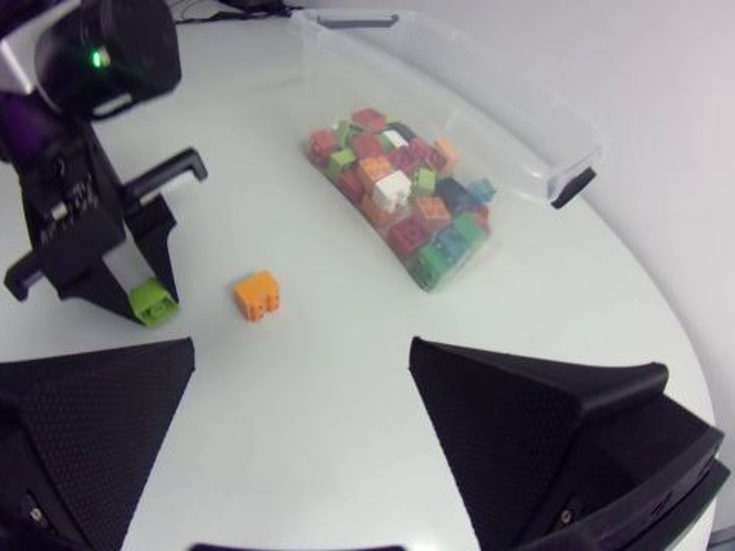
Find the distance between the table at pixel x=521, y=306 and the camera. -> 35.2 cm.
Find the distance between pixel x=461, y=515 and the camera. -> 22.7 cm.
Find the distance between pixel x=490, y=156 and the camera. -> 18.2 cm.
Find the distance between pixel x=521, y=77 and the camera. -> 29.2 cm.
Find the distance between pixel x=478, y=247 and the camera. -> 25.4 cm.
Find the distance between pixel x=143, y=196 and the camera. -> 18.5 cm.
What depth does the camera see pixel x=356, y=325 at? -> 29.9 cm.
